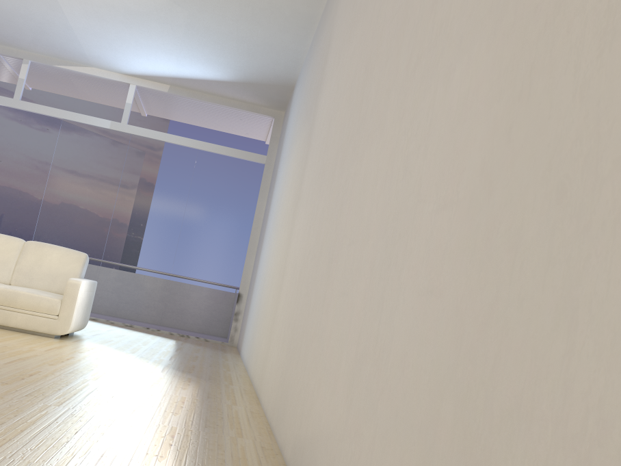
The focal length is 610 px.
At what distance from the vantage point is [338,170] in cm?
293

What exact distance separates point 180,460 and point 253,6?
4941 millimetres

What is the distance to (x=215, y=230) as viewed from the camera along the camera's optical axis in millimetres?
8906

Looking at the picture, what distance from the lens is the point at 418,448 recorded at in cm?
119

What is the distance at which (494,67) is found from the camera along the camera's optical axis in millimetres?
1236

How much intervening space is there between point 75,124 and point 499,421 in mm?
8873

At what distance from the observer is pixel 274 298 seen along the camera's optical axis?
4698 mm

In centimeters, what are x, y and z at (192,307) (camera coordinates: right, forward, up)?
(-171, 875, -108)

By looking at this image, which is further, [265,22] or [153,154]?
[153,154]

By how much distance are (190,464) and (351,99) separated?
5.96ft

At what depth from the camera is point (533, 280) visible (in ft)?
2.95

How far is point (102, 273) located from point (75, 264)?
8.38ft

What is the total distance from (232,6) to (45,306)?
3.48 meters

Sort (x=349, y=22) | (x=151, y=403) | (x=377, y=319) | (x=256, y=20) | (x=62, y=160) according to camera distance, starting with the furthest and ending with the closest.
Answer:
(x=62, y=160)
(x=256, y=20)
(x=349, y=22)
(x=151, y=403)
(x=377, y=319)

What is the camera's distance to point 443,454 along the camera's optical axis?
3.53 feet

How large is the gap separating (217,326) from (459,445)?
7977 mm

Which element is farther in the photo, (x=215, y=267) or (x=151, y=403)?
(x=215, y=267)

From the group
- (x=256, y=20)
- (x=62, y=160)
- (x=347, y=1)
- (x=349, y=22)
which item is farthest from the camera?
(x=62, y=160)

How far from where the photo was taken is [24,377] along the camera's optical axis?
3.38m

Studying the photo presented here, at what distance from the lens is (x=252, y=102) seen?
9.05 metres

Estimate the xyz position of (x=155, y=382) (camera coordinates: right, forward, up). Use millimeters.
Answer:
(-1063, 4118, -1028)

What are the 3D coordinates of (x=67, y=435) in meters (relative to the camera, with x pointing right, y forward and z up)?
(-0.97, 2.39, -0.81)

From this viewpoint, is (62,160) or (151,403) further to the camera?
(62,160)
